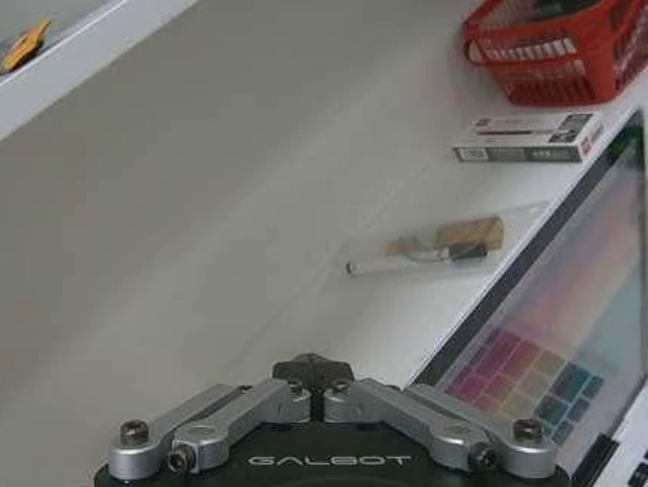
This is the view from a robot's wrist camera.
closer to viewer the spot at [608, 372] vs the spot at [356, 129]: spot at [608, 372]
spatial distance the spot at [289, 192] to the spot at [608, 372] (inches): 14.2
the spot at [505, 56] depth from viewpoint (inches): 25.9
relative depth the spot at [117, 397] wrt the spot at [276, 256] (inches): -3.3
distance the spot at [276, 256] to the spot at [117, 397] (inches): 8.1
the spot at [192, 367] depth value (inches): 22.4
